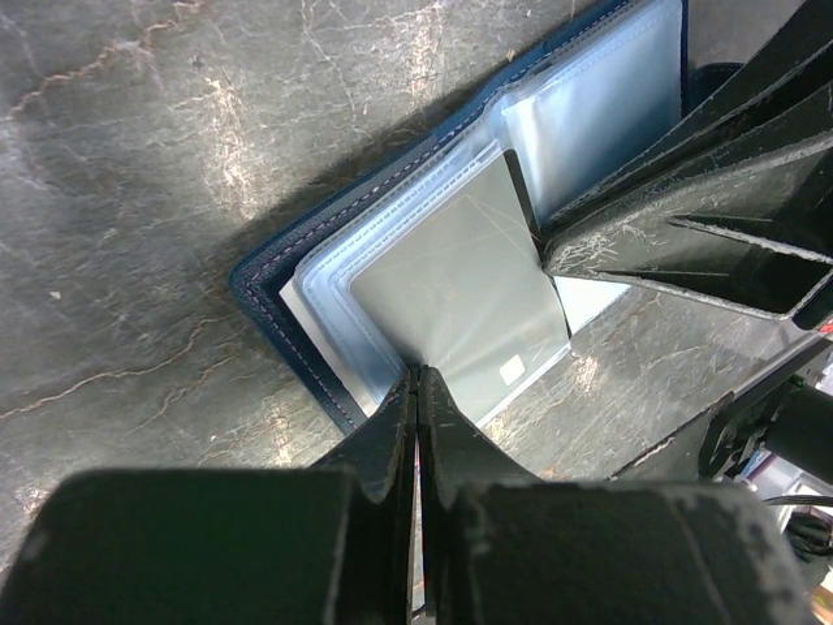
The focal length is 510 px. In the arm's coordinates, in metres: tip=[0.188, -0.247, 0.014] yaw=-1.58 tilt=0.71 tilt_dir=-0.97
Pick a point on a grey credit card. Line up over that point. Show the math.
Grey credit card: at (461, 298)
Where the gripper would land: (400, 367)
Gap right in the image ≈ 0.015 m
Gap up in the image ≈ 0.023 m
Image right, in the arm's axes = (cos(yaw), sin(yaw)) = (cos(-1.58), sin(-1.58)) = (-0.009, -1.000)
Image up, in the arm's axes = (-sin(yaw), cos(yaw)) = (1.000, -0.009)
Move = gap right × image right + gap up × image up = 0.015 × (-0.009, -1.000) + 0.023 × (1.000, -0.009) = (0.023, -0.015) m
Target = tip + move = (0.188, -0.247) + (0.023, -0.015) = (0.211, -0.262) m
Length of the move = √(0.023² + (-0.015)²) = 0.027 m
Lined up to begin with (within 0.02 m)? 0.027 ≥ 0.02, so no
